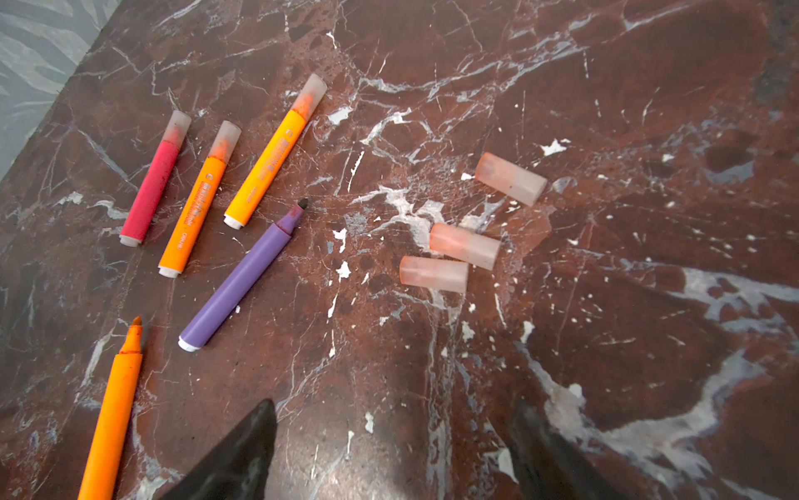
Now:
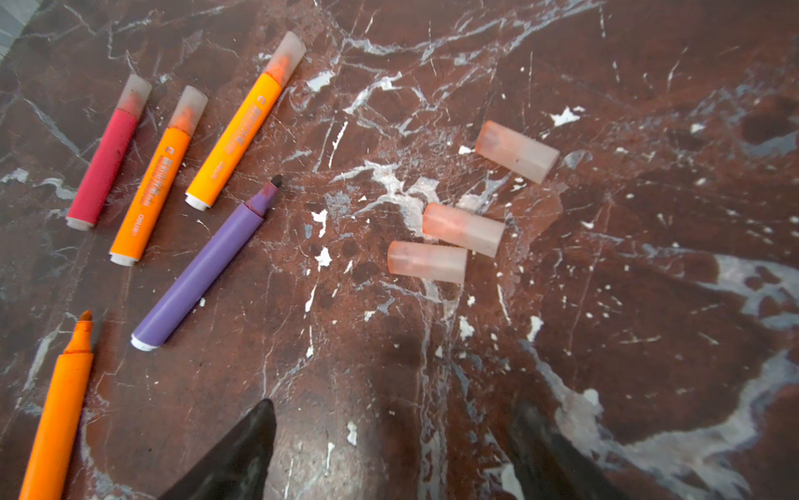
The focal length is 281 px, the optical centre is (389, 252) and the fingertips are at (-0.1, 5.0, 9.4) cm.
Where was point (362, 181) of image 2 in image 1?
[376, 203]
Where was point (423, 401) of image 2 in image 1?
[430, 394]
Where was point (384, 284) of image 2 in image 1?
[397, 294]
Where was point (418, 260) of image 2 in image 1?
[425, 272]
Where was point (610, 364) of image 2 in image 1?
[592, 362]
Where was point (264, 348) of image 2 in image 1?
[292, 349]
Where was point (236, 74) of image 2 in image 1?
[266, 109]
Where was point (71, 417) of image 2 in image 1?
[125, 409]
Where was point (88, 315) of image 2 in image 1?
[139, 320]
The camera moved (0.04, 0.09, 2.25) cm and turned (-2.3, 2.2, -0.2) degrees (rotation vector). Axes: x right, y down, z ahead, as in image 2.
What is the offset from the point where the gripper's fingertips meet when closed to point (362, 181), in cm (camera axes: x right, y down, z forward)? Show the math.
In image 1: (376, 203)
Lens distortion: small
Corrected for the turn = (376, 203) rotated by (2.3, -2.2, 0.2) degrees = (365, 191)
Disparity in y = 191 - 181 = 10 px
Pixels from centre = 191 - 252 = -61 px
Depth = (focal length * move down - pixels from centre * move ahead) / disparity = (281 * 0.09 - (-61) * 2.25) / 10 = (25.29 - (-137.25)) / 10 = 162.54 / 10 = 16.3 cm
Right of the camera ~ -1.5 cm
Down from the camera ~ -3.8 cm
From the fingertips = (right, down, depth) - fingertips = (-1.5, -3.8, 16.3) - (-0.1, 5.0, 9.4) = (-1.4, -8.8, 6.9) cm
If I closed now, would that point be between the fingertips? no
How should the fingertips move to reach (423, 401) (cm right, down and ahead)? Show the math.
In image 1: (430, 394)
Lens distortion: small
Corrected for the turn = (430, 394) rotated by (2.3, -2.2, 0.2) degrees = (418, 380)
Disparity in y = 380 - 401 = -21 px
Pixels from centre = 380 - 252 = 128 px
Depth = (focal length * move down - pixels from centre * move ahead) / disparity = (281 * 0.09 - 128 * 2.25) / (-21) = (25.29 - 288) / (-21) = -262.71 / (-21) = 12.5 cm
Right of the camera ~ 1.5 cm
Down from the camera ~ 6.2 cm
From the fingertips = (right, down, depth) - fingertips = (1.5, 6.2, 12.5) - (-0.1, 5.0, 9.4) = (1.6, 1.2, 3.1) cm
If I closed now, would that point be between the fingertips? no
